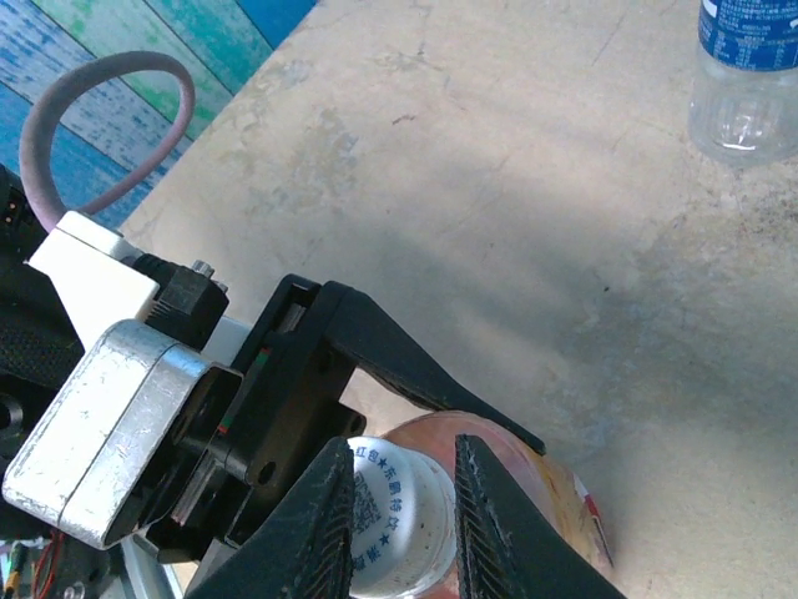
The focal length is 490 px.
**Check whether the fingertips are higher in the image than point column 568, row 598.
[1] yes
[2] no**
1

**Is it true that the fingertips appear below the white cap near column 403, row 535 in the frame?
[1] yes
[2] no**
2

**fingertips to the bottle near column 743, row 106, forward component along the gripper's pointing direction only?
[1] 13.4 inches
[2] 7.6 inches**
2

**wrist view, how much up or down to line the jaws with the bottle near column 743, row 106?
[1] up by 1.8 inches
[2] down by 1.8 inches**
1

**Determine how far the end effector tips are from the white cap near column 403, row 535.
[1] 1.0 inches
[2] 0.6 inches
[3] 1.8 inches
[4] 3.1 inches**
2

